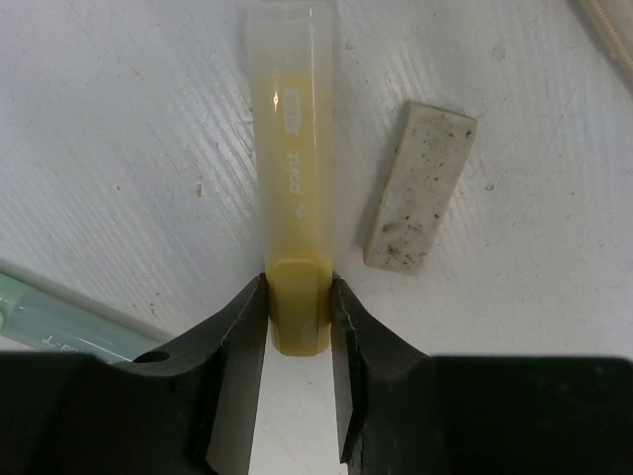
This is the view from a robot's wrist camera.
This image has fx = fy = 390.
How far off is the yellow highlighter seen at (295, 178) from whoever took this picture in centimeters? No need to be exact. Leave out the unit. 12
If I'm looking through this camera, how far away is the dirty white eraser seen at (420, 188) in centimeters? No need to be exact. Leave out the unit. 12
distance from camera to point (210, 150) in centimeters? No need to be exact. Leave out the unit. 13
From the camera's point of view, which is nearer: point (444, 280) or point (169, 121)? point (169, 121)
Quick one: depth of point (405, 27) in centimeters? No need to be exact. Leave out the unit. 11
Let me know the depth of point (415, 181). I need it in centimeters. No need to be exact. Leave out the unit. 12
